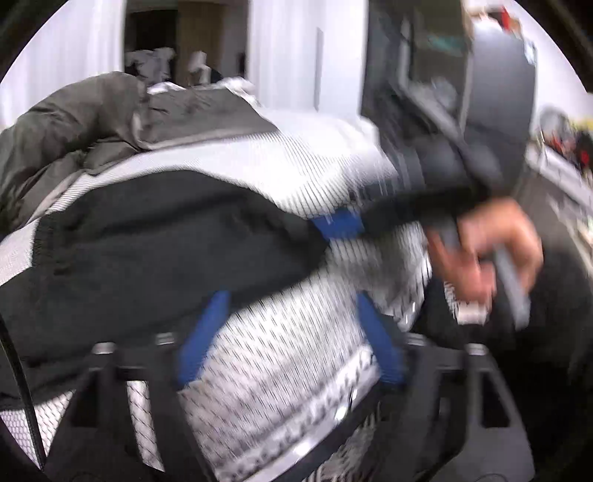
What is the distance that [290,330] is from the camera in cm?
20.8

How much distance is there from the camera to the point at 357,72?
6.076 feet

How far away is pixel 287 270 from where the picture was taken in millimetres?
257

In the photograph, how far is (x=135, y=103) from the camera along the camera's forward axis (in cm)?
65.9

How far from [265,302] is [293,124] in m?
0.848

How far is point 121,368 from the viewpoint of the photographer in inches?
2.11

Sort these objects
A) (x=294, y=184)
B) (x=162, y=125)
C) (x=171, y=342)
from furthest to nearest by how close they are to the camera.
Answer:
1. (x=162, y=125)
2. (x=294, y=184)
3. (x=171, y=342)

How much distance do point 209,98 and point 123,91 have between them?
488 mm

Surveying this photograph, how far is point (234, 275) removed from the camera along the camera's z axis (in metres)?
0.240

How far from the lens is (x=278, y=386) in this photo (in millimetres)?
168

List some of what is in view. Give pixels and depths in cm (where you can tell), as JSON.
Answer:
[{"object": "pants", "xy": [166, 252], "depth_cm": 24.0}, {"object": "cluttered shelf", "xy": [567, 148]}]

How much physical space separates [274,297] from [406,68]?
249.4 centimetres

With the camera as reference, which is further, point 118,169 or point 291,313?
point 118,169

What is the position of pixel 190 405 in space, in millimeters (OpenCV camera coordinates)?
(-82, 139, 141)

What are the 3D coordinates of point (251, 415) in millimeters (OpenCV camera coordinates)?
(-31, 146, 146)

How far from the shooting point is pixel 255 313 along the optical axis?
217 mm

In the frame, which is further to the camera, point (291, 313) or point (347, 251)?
point (347, 251)

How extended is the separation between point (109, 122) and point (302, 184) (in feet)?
2.593
